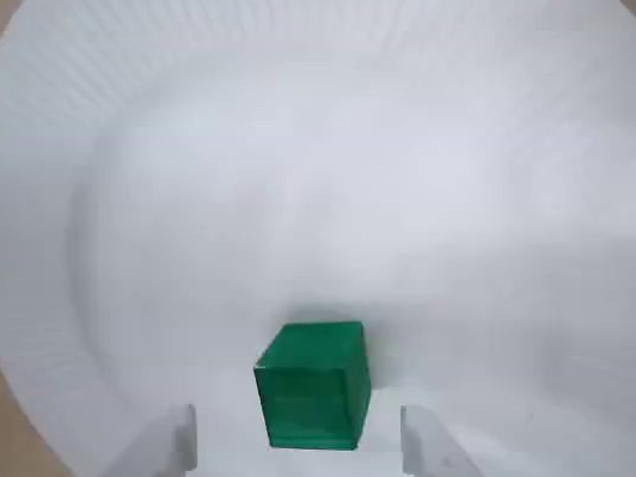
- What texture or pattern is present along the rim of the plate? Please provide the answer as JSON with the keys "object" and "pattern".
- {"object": "plate rim", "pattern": "fine radial ridges"}
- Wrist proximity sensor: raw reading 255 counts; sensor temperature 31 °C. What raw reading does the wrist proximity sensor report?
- The wrist proximity sensor reports a raw reading of 255 counts.
- Is distance camera to point column 145, row 191 smaller than 60mm? (yes/no)
- No
- Can you tell how far the white round plate seen at column 332, row 134 is from the camera? Roughly is fine. Answer in a sentence.
- The white round plate seen at column 332, row 134 sits about 130mm away.
- Camera distance of point column 243, row 353? Roughly is fine. Tell me briefly.
- Depth: 150mm.
- Where along the depth axis is the green cube seen at column 311, row 386, counting from the camera? Roughly is fine. Tell me briefly.
- 115mm from the camera.
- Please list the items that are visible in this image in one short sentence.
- A green cube, a white plate, two gripper fingertips and small areas of a brown surface are visible.
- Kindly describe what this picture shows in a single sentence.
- The picture shows a close view from above of a green block resting on a white plate, with the blurred tips of a gripper at the lower edge.
